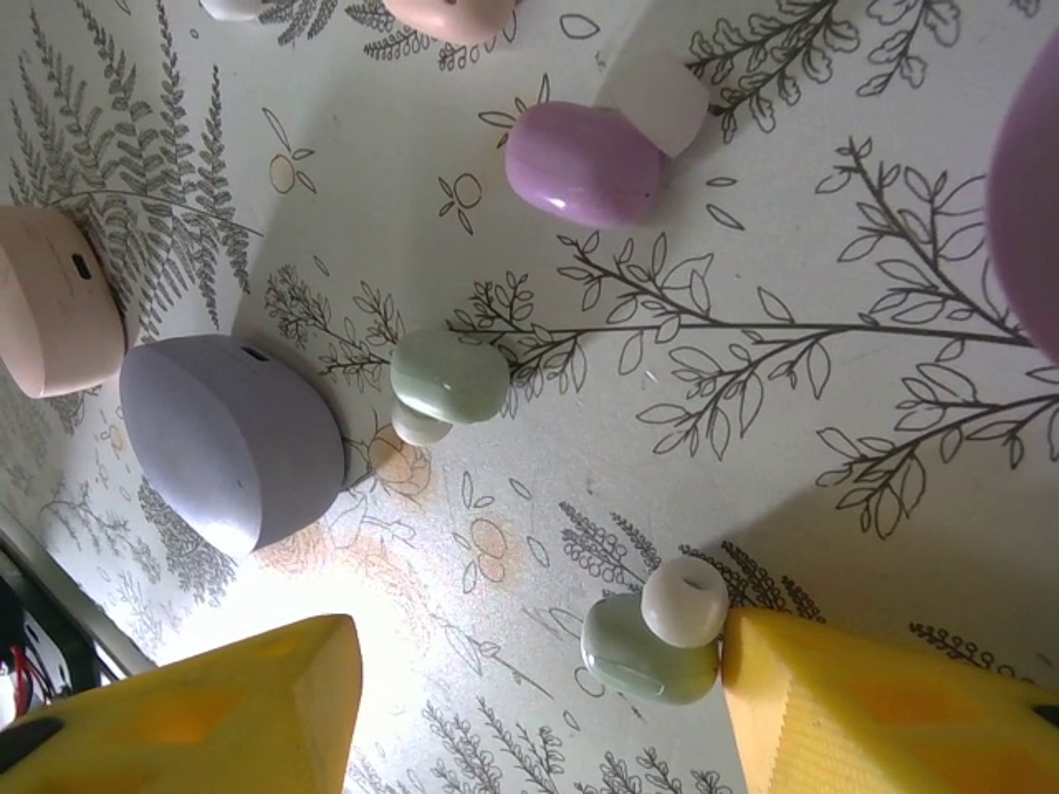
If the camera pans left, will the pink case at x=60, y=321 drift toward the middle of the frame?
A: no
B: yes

B

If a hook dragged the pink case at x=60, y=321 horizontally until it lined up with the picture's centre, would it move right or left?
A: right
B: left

A

